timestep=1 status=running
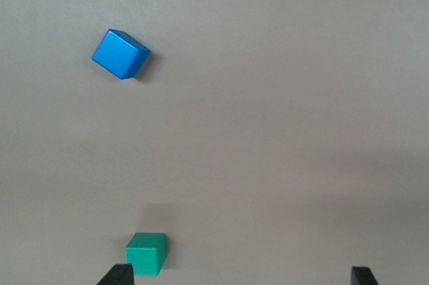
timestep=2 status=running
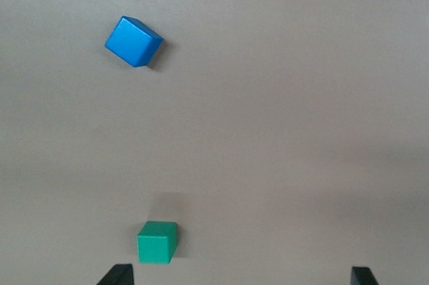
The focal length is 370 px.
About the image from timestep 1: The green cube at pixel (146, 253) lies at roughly 57.0 cm from the camera.
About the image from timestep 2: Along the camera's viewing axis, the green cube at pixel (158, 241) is 57.3 cm out.
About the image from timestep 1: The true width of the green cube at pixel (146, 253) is 6.6 cm.
